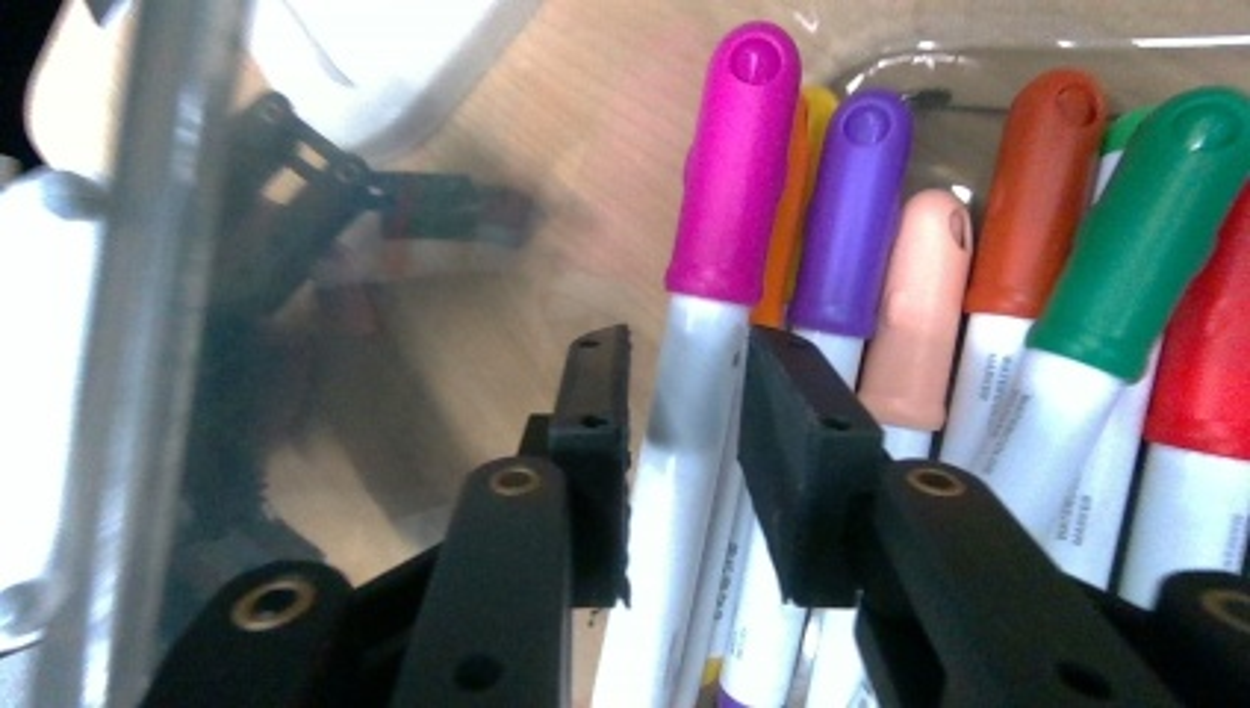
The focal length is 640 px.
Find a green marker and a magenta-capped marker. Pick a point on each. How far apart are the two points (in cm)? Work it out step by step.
Green marker: pixel (1142, 249), depth ~ 10.2 cm
Magenta-capped marker: pixel (735, 160), depth ~ 11.0 cm
Gap in the image plane ~ 6.6 cm
Depth gap = 11.0 - 10.2 = 0.8 cm
Distance = sqrt(gap in the image plane**2 + depth gap**2) = sqrt(6.6**2 + 0.8**2) = 6.6 cm
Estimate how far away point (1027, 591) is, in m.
0.055
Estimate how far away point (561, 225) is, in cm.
18.4
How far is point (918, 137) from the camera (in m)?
0.145
